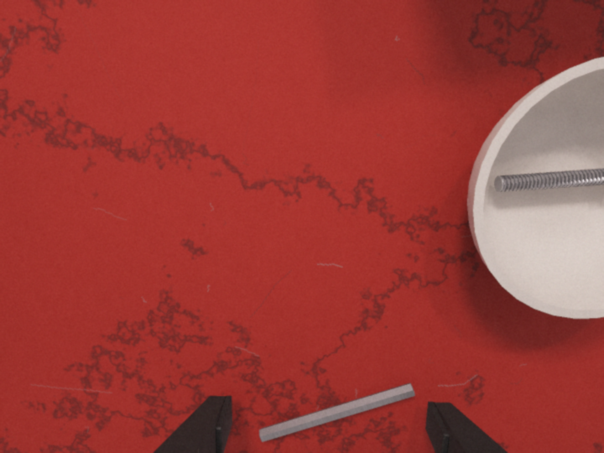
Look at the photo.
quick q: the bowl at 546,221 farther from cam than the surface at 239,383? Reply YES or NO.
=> NO
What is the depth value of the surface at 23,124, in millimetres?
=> around 138 millimetres
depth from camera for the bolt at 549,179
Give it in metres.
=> around 0.129 metres
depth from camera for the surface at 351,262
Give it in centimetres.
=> around 15.1 centimetres
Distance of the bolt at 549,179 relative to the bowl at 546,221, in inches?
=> around 0.8 inches
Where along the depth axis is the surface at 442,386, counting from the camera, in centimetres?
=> around 16.4 centimetres
